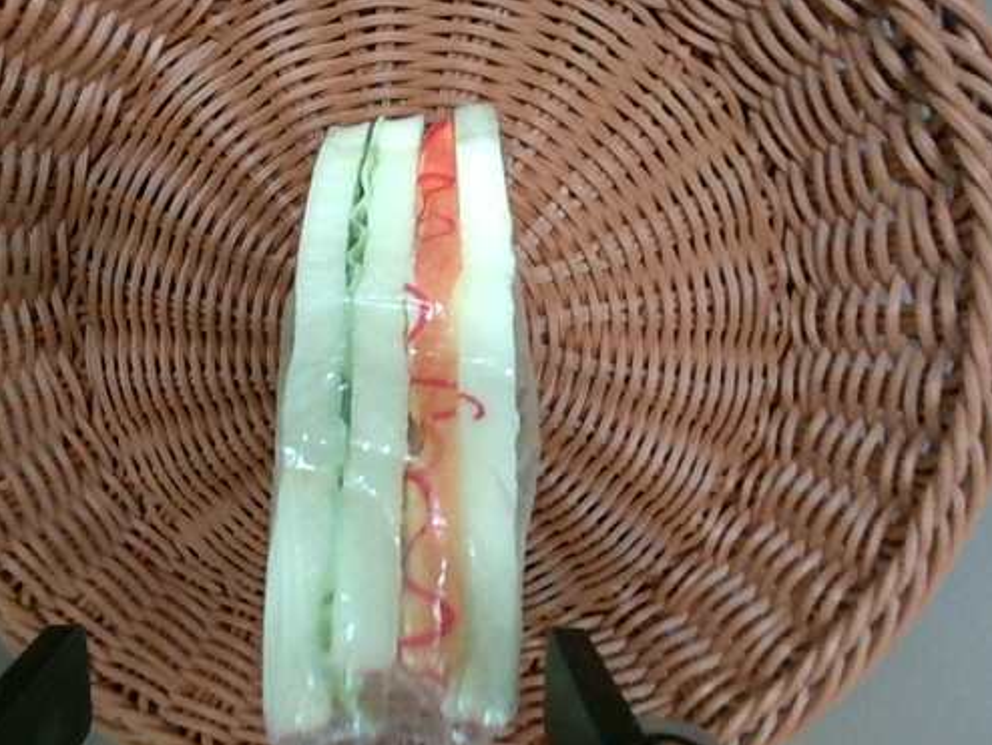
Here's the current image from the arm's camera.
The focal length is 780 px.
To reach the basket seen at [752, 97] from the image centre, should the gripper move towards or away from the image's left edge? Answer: Away from
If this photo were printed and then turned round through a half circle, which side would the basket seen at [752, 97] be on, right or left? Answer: Left
